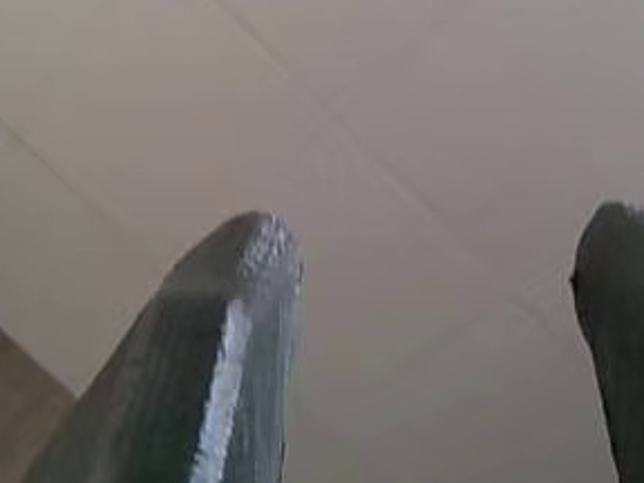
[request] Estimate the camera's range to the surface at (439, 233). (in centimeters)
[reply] 71.5 cm
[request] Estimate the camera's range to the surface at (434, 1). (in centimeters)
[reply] 61.7 cm
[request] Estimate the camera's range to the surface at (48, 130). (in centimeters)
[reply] 80.2 cm
